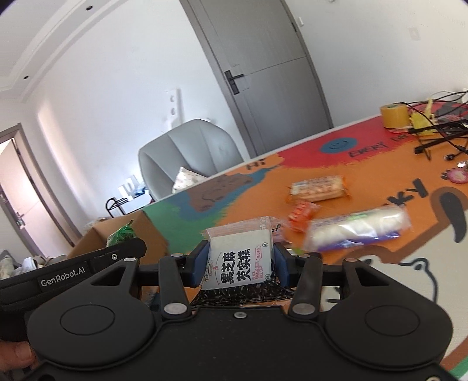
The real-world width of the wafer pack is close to 0.04 meters.
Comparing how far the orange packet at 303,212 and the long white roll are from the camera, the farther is the orange packet.
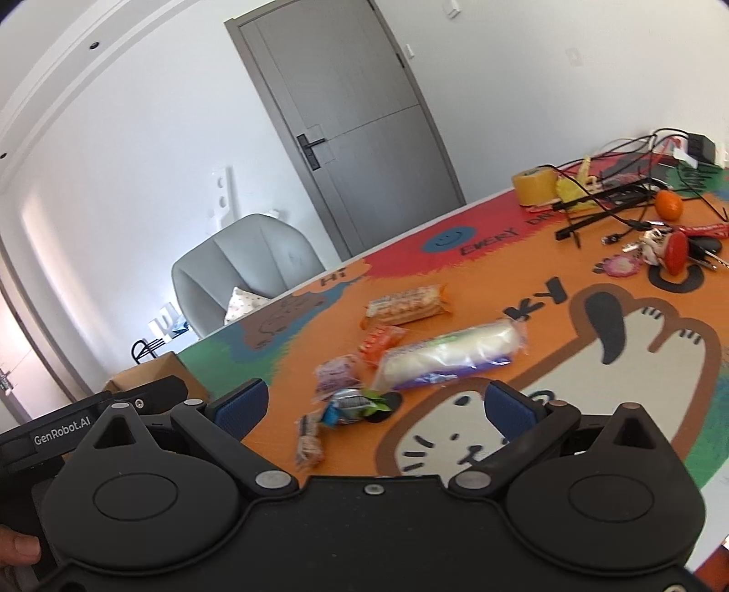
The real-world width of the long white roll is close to 0.04 meters.
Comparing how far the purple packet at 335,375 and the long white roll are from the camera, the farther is the purple packet.
